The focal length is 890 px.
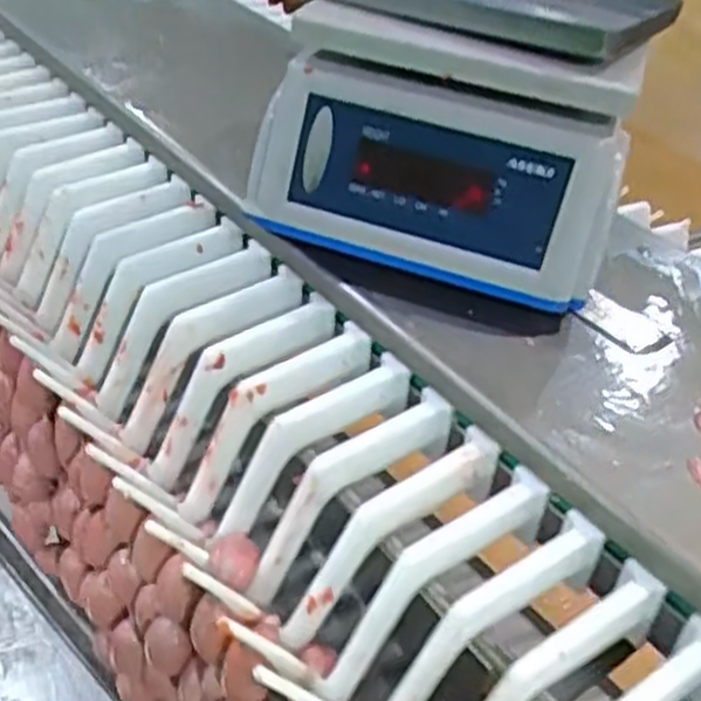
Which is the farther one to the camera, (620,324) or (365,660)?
(620,324)

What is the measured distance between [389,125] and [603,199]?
5.32 inches

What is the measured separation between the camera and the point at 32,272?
0.707 m

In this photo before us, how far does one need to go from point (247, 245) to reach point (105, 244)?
102 millimetres

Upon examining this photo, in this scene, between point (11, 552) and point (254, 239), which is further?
point (11, 552)

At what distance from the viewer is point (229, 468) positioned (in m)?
0.565

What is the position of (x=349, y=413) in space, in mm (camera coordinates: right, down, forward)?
(-1, 38, 537)

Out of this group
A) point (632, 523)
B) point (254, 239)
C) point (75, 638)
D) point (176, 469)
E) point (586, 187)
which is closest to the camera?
point (632, 523)

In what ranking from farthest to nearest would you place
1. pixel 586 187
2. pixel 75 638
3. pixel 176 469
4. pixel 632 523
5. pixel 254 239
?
pixel 75 638 > pixel 254 239 > pixel 176 469 > pixel 586 187 > pixel 632 523

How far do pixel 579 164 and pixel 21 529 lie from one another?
1.883 feet

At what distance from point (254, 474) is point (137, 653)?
19.7 cm

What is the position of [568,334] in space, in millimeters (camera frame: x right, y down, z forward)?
(137, -10, 570)

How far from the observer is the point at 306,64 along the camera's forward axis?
0.557 m

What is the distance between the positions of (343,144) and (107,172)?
23.6 cm

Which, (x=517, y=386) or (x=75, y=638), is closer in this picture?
(x=517, y=386)

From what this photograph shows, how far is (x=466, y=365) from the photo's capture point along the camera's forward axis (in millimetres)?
563

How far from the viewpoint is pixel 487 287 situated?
574 millimetres

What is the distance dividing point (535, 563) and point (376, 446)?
11.0cm

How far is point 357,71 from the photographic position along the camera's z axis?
1.845 ft

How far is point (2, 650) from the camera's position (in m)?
0.805

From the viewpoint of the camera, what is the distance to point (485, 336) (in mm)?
564

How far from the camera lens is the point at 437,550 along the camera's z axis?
0.459m

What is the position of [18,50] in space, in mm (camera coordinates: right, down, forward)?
(-314, -283, 835)
